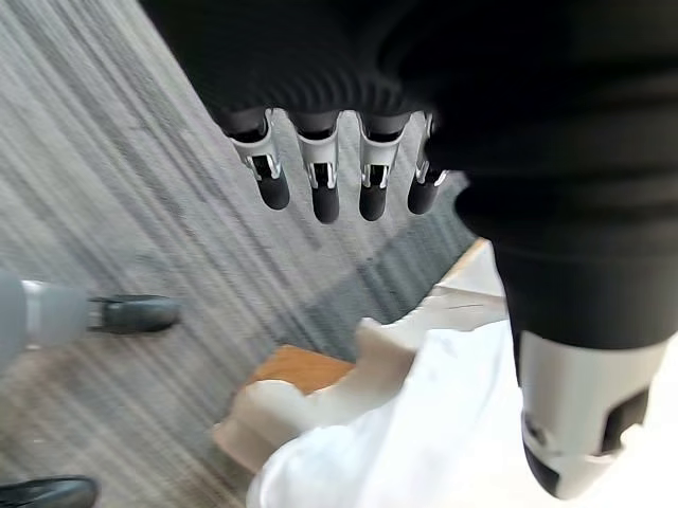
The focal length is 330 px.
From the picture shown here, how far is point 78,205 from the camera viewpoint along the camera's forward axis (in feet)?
1.746

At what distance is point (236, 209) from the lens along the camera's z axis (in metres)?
0.655

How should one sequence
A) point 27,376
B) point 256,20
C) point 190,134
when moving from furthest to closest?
point 190,134 > point 27,376 > point 256,20

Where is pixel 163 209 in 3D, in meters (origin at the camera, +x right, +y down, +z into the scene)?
(-0.324, -0.113, 0.591)

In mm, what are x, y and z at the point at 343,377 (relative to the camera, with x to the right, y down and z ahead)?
(-4, 153, 481)

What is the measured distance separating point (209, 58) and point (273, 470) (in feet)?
0.933

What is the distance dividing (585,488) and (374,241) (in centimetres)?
77.4

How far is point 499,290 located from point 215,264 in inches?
19.69

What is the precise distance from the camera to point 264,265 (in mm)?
685

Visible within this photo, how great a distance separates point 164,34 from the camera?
6.5 cm

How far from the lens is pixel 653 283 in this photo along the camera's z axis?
5.1 cm

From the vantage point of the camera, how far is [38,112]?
50.5 cm

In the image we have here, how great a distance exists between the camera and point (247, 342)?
66.7cm

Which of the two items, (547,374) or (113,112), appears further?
(113,112)

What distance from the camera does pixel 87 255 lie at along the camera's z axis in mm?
539

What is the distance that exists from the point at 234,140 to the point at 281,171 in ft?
0.106

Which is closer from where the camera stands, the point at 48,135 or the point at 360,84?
the point at 360,84

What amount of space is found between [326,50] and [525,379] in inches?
3.10

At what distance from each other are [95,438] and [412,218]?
2.672ft

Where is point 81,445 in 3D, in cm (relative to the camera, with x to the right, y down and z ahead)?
(-42.6, 27.8, 53.2)

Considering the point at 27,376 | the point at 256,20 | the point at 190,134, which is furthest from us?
the point at 190,134

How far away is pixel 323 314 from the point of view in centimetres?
76.1
